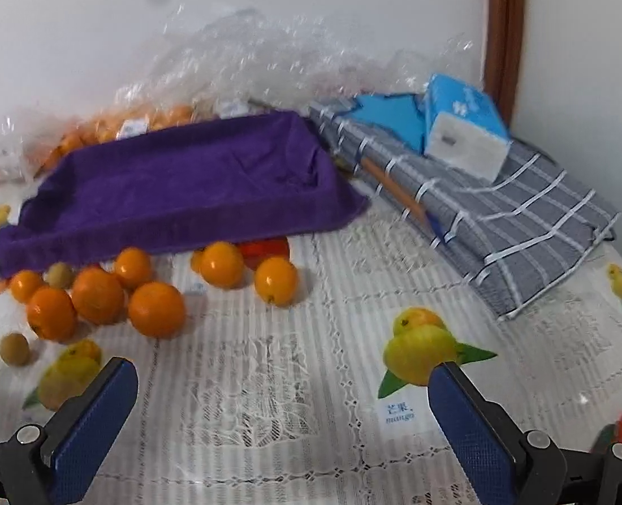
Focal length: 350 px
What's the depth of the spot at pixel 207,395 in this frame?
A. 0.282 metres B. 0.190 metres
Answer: B
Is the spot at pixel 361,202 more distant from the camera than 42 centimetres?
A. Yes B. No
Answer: B
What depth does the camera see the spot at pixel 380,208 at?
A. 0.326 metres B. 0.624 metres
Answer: A
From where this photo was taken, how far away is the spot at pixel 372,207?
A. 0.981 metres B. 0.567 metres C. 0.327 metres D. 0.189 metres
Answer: C
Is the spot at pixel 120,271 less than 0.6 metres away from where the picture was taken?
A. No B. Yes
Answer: B
